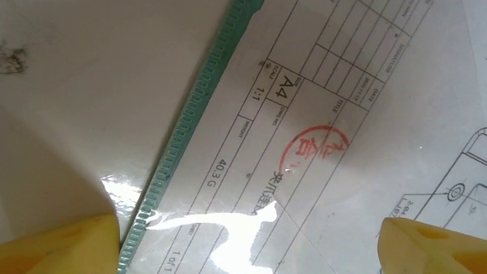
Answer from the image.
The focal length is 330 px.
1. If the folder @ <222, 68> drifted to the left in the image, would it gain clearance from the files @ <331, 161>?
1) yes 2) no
1) yes
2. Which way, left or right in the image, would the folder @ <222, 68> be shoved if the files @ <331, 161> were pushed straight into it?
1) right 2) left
2) left
